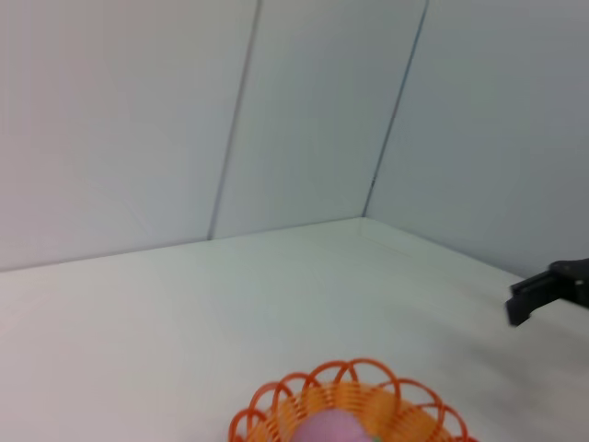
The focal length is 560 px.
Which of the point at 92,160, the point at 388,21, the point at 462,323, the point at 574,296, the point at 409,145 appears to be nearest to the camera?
the point at 574,296

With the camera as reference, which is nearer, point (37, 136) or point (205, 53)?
point (37, 136)

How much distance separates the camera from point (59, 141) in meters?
0.468

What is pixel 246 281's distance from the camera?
0.576 m

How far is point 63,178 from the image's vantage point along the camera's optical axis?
484 millimetres

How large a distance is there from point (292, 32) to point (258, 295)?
305mm

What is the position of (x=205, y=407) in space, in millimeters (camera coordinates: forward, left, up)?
(365, 53, -119)

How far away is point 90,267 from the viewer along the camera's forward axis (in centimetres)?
52.0

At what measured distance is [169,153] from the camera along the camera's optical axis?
1.856ft

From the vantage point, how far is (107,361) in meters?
0.386

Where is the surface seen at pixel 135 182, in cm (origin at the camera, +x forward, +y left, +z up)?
(54.6, 14.8, 4.0)

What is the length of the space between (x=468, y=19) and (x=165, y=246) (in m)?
0.574

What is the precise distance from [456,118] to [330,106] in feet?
0.760

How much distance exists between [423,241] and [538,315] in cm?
24.3

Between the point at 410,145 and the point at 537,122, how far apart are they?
0.620 ft

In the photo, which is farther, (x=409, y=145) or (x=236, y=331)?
(x=409, y=145)

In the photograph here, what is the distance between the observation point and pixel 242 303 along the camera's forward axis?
52.4 centimetres

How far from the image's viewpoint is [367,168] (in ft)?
2.997

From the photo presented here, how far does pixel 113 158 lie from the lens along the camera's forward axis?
0.516 m

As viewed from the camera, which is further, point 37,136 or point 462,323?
point 462,323

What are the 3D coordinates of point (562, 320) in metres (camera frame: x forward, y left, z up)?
(0.705, -0.342, -0.121)

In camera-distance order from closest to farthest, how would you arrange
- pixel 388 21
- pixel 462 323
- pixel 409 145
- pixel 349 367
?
pixel 349 367 → pixel 462 323 → pixel 388 21 → pixel 409 145

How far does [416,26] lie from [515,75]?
6.59 inches
